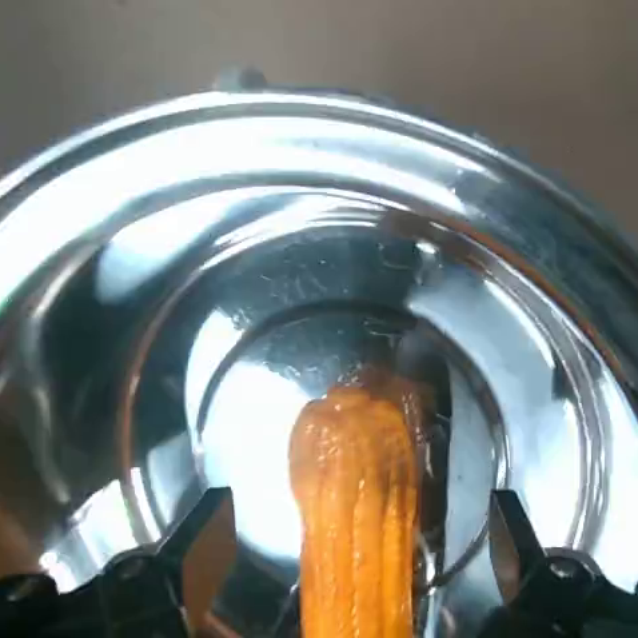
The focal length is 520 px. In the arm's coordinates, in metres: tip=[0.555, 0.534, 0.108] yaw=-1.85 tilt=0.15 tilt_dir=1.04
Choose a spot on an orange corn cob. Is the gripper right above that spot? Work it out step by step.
Orange corn cob: pixel (359, 478)
Spot straight below the gripper: (373, 481)
Error right in the picture ~ -0.005 m
Error up in the picture ~ 0.002 m
Picture right, in the arm's axes = (cos(yaw), sin(yaw)) = (cos(-1.85), sin(-1.85)) = (-0.276, -0.961)
Picture up, in the arm's axes = (-sin(yaw), cos(yaw)) = (0.961, -0.276)
Move = error right * picture right + error up * picture up = -0.005 * (-0.276, -0.961) + 0.002 * (0.961, -0.276) = (0.003, 0.004) m
Target = tip + move = (0.555, 0.534) + (0.003, 0.004) = (0.558, 0.538) m
Distance to move = sqrt(0.003**2 + 0.004**2) = 0.005 m
Lined up (within 0.02 m)? 0.005 < 0.02, so yes
